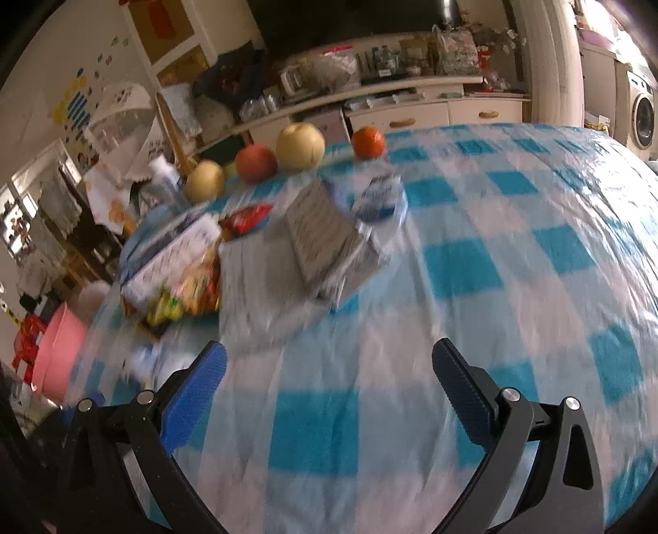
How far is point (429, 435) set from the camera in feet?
0.366

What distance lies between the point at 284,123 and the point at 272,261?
50.23 inches

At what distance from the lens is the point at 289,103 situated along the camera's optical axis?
114.2 cm

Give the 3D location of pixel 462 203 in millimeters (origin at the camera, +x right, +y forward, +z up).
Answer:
(135, 229, 70)

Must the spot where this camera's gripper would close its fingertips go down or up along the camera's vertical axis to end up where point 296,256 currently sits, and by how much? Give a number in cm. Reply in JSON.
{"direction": "up", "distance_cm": 5.0}

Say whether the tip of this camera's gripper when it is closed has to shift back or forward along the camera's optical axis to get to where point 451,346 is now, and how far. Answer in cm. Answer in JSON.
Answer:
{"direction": "back", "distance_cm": 3.5}

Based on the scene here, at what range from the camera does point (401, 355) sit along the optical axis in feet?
0.494

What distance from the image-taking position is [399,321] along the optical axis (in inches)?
6.60

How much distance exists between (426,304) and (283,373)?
0.367 feet

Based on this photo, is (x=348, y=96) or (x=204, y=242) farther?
(x=348, y=96)

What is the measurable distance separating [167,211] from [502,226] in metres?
0.665

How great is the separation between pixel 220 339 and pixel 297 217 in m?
0.133

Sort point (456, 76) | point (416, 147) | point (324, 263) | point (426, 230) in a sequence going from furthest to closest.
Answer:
point (456, 76) → point (416, 147) → point (426, 230) → point (324, 263)

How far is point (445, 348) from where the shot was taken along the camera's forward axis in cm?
9.5

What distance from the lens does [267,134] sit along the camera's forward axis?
1235 millimetres

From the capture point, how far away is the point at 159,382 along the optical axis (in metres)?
0.153

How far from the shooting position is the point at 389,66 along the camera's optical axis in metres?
1.060

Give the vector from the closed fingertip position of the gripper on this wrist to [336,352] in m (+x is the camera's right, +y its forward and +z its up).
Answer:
(0.003, 0.037, -0.018)

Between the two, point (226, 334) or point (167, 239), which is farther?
point (167, 239)

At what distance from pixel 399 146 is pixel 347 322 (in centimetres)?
31.7

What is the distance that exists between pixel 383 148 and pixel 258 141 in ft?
3.875

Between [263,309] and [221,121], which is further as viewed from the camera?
[221,121]

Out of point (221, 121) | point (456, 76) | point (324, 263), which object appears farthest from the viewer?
point (221, 121)

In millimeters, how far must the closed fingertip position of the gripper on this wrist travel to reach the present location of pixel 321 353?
45

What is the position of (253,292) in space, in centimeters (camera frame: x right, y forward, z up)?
(-6.3, 19.9, -1.7)

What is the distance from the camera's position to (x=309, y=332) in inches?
7.24

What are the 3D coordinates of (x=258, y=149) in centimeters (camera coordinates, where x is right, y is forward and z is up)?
(-12.5, 38.6, 20.9)
